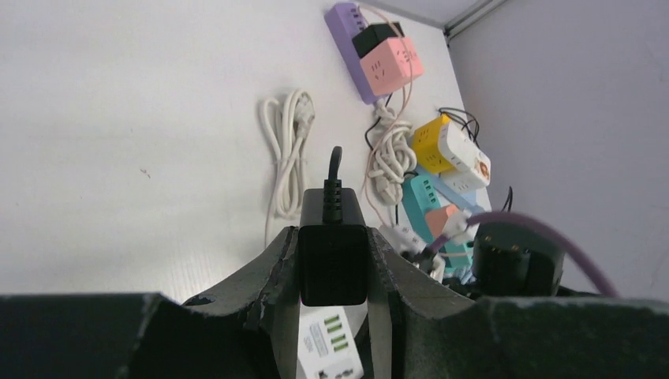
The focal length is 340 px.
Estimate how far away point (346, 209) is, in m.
0.14
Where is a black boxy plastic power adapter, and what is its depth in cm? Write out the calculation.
Pixel: (333, 241)
Edges: (299, 227), (364, 224)
Apparent size = √((364 − 299)² + (227 − 224)²) = 65 px
Actual size ≈ 2.3 cm
Depth = focal length × actual size ÷ apparent size = 340 × 2.3 ÷ 65 = 12.0 cm
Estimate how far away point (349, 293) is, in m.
0.13
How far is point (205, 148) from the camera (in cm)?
37.9
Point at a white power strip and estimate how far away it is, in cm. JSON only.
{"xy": [328, 357], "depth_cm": 28.5}
